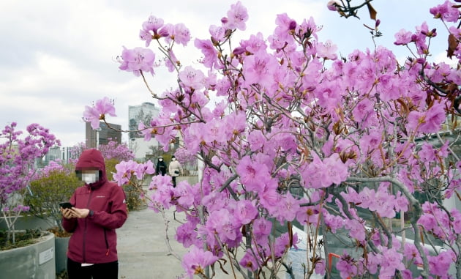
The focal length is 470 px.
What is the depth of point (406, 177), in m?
3.235
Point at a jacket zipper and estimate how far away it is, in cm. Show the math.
Pixel: (85, 229)
Edges: (83, 262), (90, 187)
Apparent size = √((90 - 83)² + (262 - 187)²) = 75 px
Physical size ≈ 56.5 cm
Distance from the camera = focal length · physical size / apparent size = 470 · 56.5 / 75 = 354.1 cm
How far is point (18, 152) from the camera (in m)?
5.006
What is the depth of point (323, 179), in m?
2.156
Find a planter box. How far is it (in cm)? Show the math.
Pixel: (61, 253)
Edges: (60, 272), (62, 237)
Apparent size = √((62 - 60)² + (272 - 237)²) = 35 px
Physical size ≈ 37.4 cm
Distance from the camera = focal length · physical size / apparent size = 470 · 37.4 / 35 = 502.2 cm
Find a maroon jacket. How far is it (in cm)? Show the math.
Pixel: (102, 217)
Edges: (93, 263), (99, 151)
Apparent size = √((99 - 93)² + (263 - 151)²) = 112 px
Physical size ≈ 83.0 cm
Distance from the camera = focal length · physical size / apparent size = 470 · 83.0 / 112 = 348.3 cm
